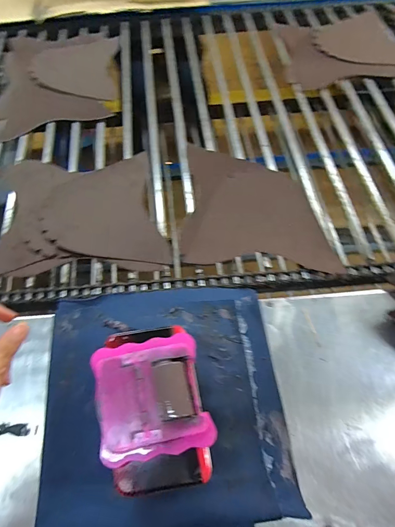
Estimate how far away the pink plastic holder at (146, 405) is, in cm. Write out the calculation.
Opposite edges: (122, 343), (150, 460)
Physical size: about 11.8 cm
Size in the image = sqrt((150 - 122)^2 + (460 - 343)^2) = 120 px
Focal length: about 320 px
Depth = focal length * physical size / size in the image = 320 * 11.8 / 120 = 31.5 cm
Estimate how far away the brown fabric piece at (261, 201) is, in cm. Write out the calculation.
Opposite edges: (182, 258), (338, 258)
Physical size: about 28.9 cm
Size in the image = 338 - 182 = 156 px
Depth = focal length * physical size / size in the image = 320 * 28.9 / 156 = 59.3 cm
